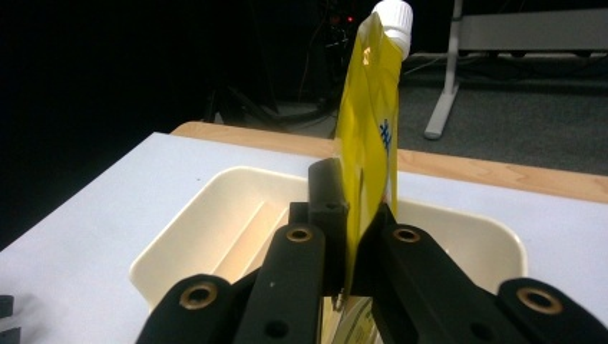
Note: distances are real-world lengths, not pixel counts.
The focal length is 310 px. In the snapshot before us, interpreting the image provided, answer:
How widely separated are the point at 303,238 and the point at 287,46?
5.270 ft

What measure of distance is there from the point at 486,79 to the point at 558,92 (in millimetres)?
331

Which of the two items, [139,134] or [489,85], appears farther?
[489,85]

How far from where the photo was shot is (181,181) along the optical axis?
1.434 ft

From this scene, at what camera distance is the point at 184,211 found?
25.3cm

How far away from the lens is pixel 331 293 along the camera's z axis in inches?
3.22

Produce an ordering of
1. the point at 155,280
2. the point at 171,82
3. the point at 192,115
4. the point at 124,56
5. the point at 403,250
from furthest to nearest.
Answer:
1. the point at 192,115
2. the point at 171,82
3. the point at 124,56
4. the point at 155,280
5. the point at 403,250

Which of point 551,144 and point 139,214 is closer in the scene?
point 139,214

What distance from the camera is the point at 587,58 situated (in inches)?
66.33

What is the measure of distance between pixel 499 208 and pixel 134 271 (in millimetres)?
329

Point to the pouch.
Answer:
(369, 136)

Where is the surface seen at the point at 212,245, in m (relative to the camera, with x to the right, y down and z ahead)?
(-0.079, 0.065, 0.274)

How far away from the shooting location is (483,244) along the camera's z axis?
204 millimetres

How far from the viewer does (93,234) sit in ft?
1.26

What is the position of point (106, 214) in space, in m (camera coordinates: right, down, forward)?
(-0.261, 0.057, 0.411)

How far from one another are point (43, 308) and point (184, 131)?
1.106ft

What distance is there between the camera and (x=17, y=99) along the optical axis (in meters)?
0.78

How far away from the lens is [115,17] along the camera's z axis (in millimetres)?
987

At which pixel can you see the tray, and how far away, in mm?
(177, 238), 247 mm
